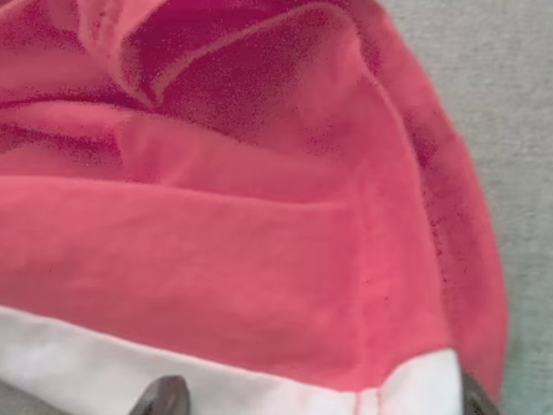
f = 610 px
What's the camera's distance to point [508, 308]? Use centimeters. 10.9 centimeters
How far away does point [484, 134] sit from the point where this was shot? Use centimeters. 14.6 centimeters
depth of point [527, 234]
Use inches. 4.8 inches
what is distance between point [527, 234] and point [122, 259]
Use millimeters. 80 millimeters
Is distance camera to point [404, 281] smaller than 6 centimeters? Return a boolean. false
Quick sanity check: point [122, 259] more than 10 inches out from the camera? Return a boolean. false
